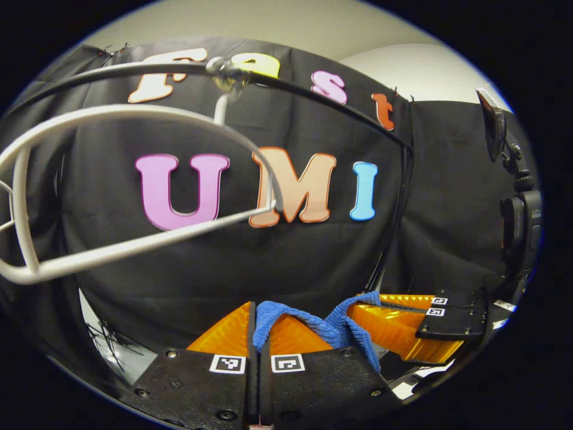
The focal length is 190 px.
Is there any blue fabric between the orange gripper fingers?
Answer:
Yes
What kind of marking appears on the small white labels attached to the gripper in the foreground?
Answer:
Black-and-white square fiducial patterns
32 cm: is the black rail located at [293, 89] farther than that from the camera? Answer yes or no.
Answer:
no
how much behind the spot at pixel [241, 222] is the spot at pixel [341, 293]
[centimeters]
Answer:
18.0
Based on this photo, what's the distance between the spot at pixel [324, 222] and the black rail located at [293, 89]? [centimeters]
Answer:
60.5
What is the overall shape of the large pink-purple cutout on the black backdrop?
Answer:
The letter U
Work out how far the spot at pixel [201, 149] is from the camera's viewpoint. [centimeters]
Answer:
50.6
